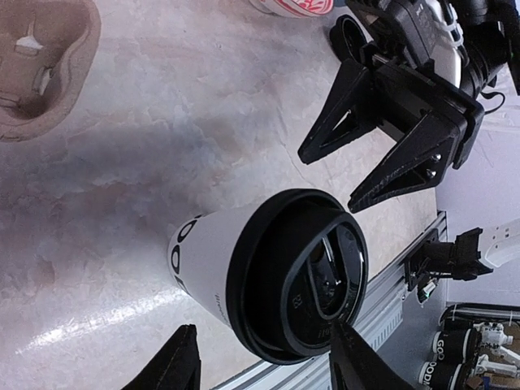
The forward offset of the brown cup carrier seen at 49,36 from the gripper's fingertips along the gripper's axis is 0.110 metres.
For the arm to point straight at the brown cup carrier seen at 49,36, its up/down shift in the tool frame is 0.124 metres up.
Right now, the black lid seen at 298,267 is 0.029 metres from the gripper tips.
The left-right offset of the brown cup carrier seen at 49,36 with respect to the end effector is 0.145 metres left.
